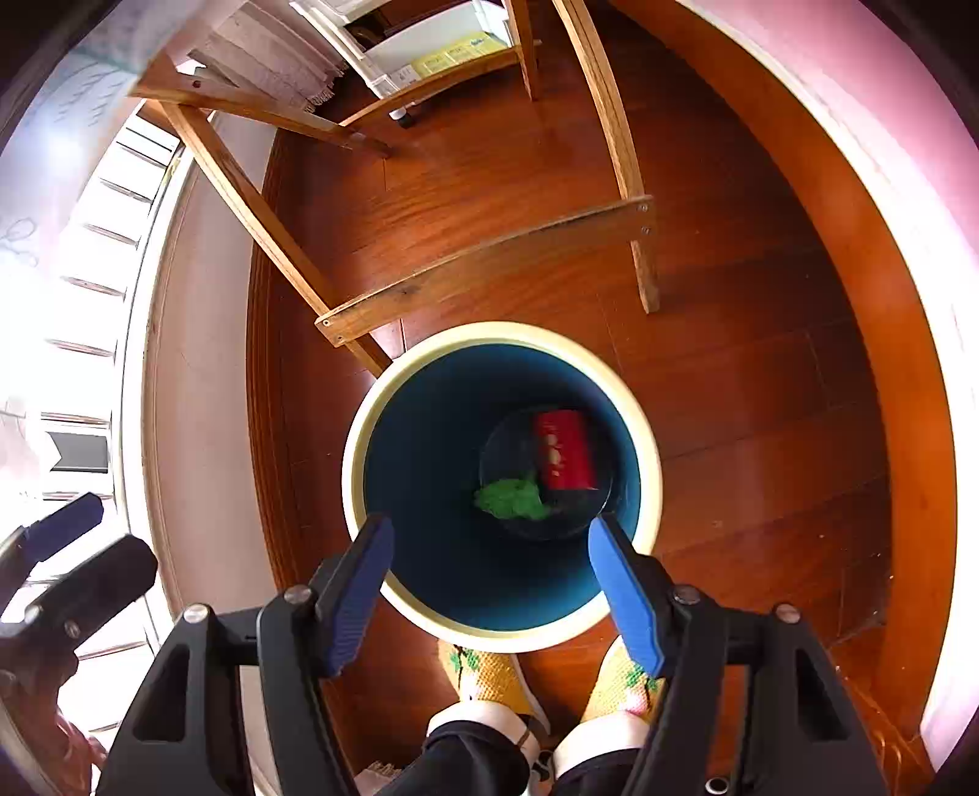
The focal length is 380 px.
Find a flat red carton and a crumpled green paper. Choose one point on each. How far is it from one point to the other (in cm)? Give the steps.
Flat red carton: at (565, 450), depth ≈ 43.9 cm
Crumpled green paper: at (511, 499), depth ≈ 45.5 cm
Offset across the image ≈ 8.8 cm
Depth offset = 45.5 - 43.9 = 1.6 cm
Straight-line distance = √(offset across the image² + depth offset²) = √(8.8² + 1.6²) = 8.9 cm
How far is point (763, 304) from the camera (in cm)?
40.2
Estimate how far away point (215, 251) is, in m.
0.548
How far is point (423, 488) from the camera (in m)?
0.370
